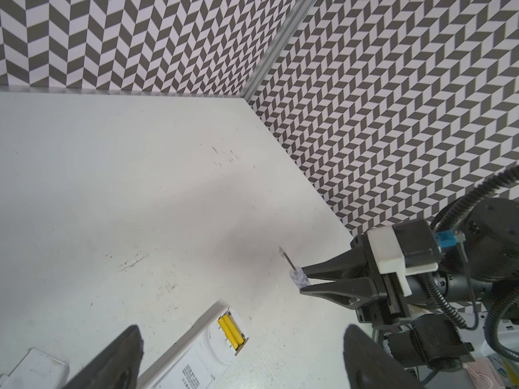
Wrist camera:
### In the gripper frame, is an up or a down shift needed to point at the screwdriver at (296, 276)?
down

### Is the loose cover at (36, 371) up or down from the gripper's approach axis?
down

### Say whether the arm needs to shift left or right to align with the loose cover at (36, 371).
left

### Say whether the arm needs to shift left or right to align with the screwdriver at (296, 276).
right

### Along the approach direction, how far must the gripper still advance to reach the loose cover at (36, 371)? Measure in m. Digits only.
0.060

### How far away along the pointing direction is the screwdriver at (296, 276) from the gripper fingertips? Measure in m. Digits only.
0.145

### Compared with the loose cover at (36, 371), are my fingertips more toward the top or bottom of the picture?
top

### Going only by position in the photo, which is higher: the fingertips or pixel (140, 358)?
the fingertips

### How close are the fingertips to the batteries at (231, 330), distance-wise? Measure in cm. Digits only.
24.4

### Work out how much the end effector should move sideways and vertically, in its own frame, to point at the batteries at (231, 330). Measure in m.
left by 0.010, down by 0.194

